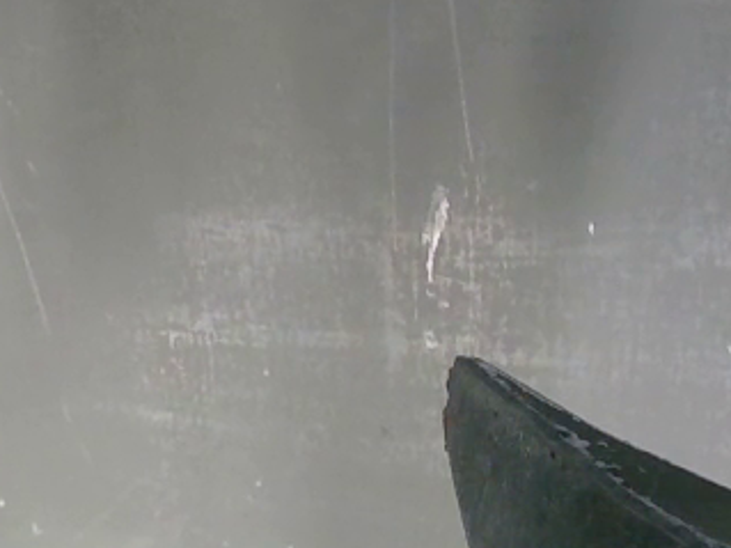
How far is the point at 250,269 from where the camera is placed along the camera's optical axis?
261 millimetres

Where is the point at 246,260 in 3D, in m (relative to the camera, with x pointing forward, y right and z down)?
(0.260, -0.035, -0.004)

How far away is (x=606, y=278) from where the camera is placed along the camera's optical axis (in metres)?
0.23

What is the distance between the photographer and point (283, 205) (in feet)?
0.83

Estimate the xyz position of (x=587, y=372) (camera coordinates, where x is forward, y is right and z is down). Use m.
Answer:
(0.243, 0.056, 0.025)

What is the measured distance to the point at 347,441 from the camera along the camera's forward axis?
0.27 meters

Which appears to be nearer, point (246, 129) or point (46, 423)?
point (246, 129)

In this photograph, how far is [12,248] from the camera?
28.2 centimetres

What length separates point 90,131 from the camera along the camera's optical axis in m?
0.26

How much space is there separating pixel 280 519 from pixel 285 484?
1.3 cm

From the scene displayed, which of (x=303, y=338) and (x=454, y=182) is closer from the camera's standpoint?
(x=454, y=182)

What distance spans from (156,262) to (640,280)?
0.442ft

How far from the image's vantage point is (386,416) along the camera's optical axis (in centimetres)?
26.3

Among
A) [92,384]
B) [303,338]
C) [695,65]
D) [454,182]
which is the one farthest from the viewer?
[92,384]

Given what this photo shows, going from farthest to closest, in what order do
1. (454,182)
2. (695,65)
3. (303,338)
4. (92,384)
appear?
1. (92,384)
2. (303,338)
3. (454,182)
4. (695,65)

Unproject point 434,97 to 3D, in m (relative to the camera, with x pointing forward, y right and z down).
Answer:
(0.232, 0.017, -0.045)

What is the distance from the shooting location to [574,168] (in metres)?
0.23

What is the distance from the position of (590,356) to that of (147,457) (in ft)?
0.47

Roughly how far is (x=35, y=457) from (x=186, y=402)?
70 mm

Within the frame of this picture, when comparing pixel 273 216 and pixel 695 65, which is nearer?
pixel 695 65

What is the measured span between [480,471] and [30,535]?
23.9cm

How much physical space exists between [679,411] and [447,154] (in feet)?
0.28

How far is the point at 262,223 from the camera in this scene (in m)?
0.26
